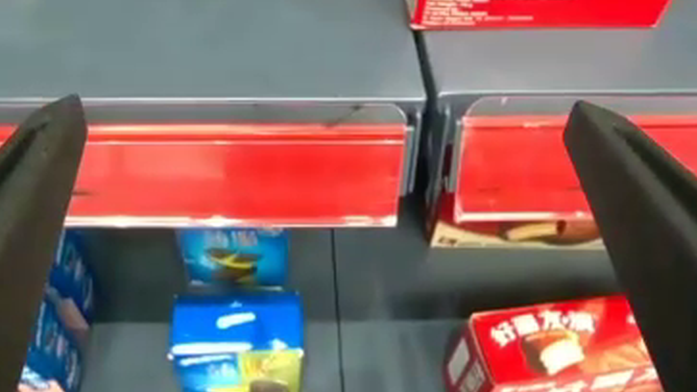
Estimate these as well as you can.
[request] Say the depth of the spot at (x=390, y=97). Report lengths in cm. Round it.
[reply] About 22 cm from the camera.
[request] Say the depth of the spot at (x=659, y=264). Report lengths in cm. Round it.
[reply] About 10 cm from the camera.
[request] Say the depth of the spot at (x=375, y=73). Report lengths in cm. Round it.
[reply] About 23 cm from the camera.
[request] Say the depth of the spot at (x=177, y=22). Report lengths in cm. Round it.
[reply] About 24 cm from the camera.
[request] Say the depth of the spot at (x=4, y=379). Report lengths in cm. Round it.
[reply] About 8 cm from the camera.
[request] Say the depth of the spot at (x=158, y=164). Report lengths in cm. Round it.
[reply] About 22 cm from the camera.
